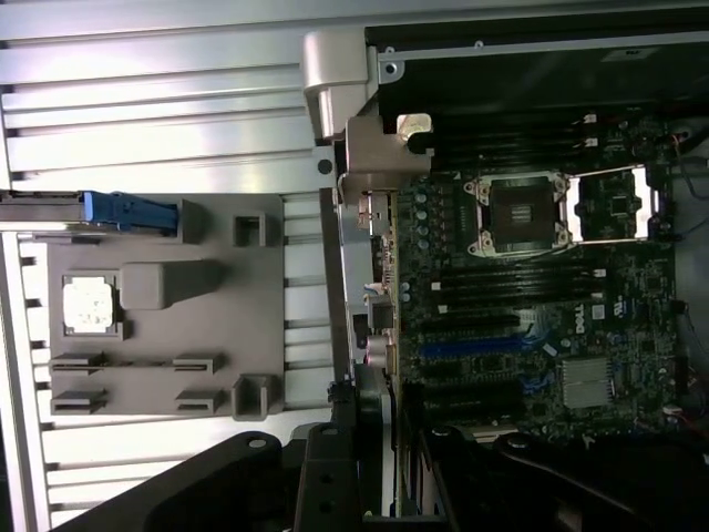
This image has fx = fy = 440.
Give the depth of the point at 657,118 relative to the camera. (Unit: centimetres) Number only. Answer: 39.3
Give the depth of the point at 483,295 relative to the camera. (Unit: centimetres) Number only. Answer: 39.4
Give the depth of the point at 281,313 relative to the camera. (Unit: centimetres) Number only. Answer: 40.8
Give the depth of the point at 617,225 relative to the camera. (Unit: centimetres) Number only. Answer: 39.6
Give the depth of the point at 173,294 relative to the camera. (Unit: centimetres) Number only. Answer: 28.5
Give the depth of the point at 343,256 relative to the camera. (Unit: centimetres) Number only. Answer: 24.3
